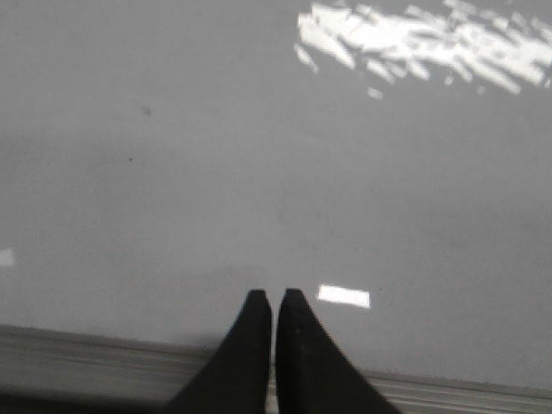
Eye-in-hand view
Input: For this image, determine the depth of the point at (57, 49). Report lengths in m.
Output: 0.161 meters
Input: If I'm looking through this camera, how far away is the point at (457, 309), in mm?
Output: 161 millimeters
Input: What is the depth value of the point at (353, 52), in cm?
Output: 16.5 centimeters
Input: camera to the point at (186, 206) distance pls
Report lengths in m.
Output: 0.160 meters
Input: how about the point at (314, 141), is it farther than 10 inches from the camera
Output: No
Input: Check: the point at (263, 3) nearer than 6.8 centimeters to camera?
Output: No
